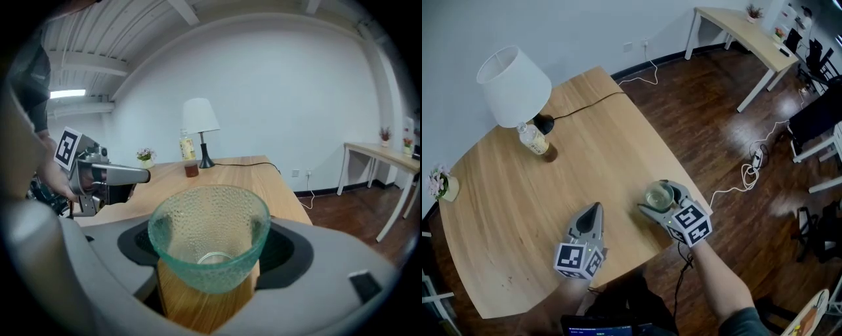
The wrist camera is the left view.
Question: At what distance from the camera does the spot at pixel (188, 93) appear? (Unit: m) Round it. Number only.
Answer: 1.05

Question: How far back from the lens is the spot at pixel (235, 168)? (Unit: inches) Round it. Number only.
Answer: 17

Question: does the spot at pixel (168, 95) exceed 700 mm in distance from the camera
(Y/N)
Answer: Y.

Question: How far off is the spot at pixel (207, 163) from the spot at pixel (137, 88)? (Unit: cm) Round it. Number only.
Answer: 205

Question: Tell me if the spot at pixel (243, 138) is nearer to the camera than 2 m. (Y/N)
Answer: Y.

